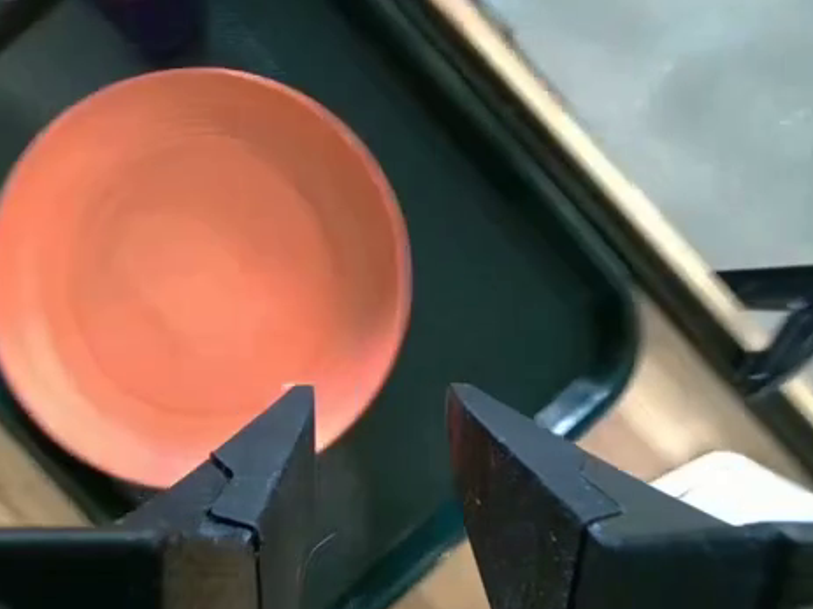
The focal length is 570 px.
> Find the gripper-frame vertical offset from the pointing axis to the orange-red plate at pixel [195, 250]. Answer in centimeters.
Down by 3.6 cm
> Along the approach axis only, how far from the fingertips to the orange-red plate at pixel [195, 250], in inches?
10.3 in
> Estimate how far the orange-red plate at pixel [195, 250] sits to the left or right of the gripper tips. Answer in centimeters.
Left by 10.0 cm
